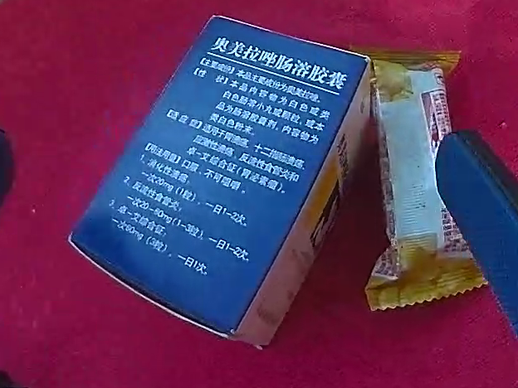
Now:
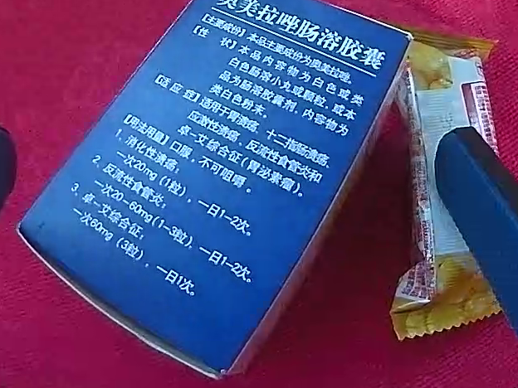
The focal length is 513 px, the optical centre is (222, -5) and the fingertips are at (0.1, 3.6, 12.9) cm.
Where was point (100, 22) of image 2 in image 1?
[119, 71]
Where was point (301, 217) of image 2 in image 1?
[284, 209]
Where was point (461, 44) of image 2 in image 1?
[427, 57]
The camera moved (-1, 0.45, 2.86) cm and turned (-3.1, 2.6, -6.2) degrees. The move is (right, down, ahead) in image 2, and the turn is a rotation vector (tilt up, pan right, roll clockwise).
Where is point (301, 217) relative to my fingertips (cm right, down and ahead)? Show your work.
In image 1: (284, 209)
Lens distortion: noticeable, but triangulation still works here
Without the rotation = (284, 209) rotated by (3.1, -2.6, 6.2) degrees = (238, 181)
Disparity in x = 238 - 301 = -63 px
Pixels from centre = 238 - 222 = 16 px
Depth = (focal length * move right - pixels from centre * move ahead) / disparity = (513 * (-1) - 16 * 2.86) / (-63) = (-513 - 45.76) / (-63) = -558.76 / (-63) = 8.9 cm
Right of the camera ≈ 1.5 cm
Down from the camera ≈ 4.2 cm
Offset = (right, down, depth) - fingertips = (1.5, 4.2, 8.9) - (0.1, 3.6, 12.9) = (1.4, 0.6, -4.0) cm
Between the fingers? maybe
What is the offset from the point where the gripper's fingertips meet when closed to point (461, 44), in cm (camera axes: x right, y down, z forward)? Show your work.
In image 1: (427, 57)
Lens distortion: too large to triangulate
Estimated depth ≈ 13.9 cm
Right of the camera ≈ 7.0 cm
Down from the camera ≈ 1.4 cm
Offset = (right, down, depth) - fingertips = (7.0, 1.4, 13.9) - (0.1, 3.6, 12.9) = (6.9, -2.2, 1.0) cm
Between the fingers? no
